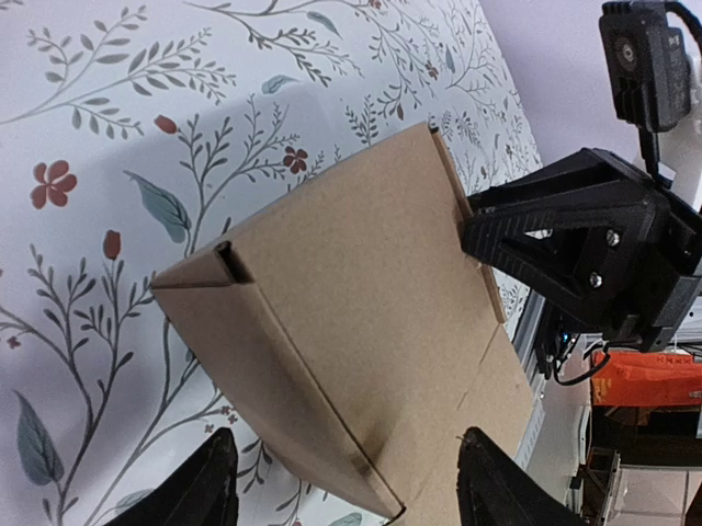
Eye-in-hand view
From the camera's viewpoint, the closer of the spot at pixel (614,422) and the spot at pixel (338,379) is the spot at pixel (338,379).
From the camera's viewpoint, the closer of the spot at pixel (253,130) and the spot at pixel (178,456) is the spot at pixel (178,456).
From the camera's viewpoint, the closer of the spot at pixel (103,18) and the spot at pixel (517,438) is the spot at pixel (103,18).
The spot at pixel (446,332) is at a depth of 13.0 centimeters.
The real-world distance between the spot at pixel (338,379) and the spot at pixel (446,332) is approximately 5.6 centimeters.
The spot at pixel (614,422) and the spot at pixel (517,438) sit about 376.7 centimeters from each other.
